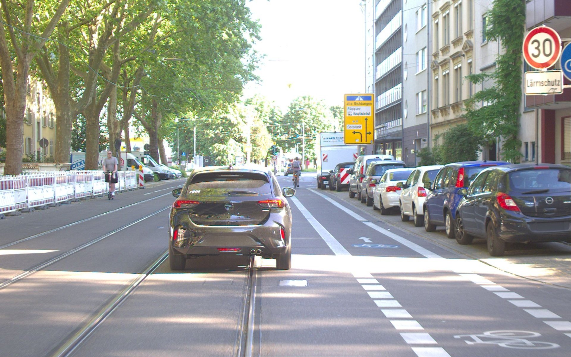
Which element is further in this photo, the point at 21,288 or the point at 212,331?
the point at 21,288

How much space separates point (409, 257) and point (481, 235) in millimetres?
2753

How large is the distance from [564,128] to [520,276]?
2518cm

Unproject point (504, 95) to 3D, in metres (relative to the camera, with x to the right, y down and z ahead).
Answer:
(8.94, -3.17, 41.25)

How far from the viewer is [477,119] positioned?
147ft

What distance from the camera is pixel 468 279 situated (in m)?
13.2

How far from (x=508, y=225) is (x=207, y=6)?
39.5m

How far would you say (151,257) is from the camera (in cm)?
1584

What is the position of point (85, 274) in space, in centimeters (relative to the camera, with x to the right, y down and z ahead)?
(-265, 132, 1361)

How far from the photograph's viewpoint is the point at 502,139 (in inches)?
1626

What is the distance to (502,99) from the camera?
42.1 m

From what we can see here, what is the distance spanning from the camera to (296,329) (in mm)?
9030

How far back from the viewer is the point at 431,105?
66.7 metres

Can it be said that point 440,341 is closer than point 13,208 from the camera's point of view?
Yes

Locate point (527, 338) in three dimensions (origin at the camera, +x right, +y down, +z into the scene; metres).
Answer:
(2.10, 1.40, 8.79)

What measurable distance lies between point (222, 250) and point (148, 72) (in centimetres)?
6415

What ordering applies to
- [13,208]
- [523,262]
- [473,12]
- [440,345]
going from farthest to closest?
[473,12] → [13,208] → [523,262] → [440,345]

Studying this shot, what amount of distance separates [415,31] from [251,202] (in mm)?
62692

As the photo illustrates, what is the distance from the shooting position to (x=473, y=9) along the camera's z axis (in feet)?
174

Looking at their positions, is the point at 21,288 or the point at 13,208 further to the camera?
the point at 13,208

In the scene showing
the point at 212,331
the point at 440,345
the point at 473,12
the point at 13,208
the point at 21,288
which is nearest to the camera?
the point at 440,345

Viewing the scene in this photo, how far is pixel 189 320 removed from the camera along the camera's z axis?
9.64 metres

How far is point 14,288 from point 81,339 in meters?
3.68
